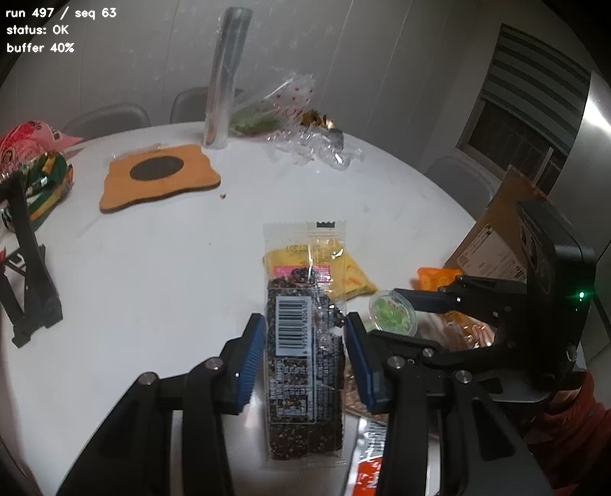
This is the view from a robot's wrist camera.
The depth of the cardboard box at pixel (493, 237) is 22.5 centimetres.
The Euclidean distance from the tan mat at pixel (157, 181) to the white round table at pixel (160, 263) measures 15.8 centimetres.
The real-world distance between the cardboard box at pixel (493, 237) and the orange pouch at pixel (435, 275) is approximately 9.6 centimetres.
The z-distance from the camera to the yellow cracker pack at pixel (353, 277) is 22.5 centimetres.
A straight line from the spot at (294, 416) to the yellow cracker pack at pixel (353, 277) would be 14.8 centimetres long.
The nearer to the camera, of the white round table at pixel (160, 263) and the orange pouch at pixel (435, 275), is the white round table.
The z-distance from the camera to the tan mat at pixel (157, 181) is 27.7 centimetres.
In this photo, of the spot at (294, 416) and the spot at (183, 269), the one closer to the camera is the spot at (294, 416).
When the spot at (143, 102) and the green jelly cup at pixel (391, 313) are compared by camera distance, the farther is the spot at (143, 102).
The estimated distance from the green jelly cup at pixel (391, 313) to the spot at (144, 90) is 110.6 centimetres.
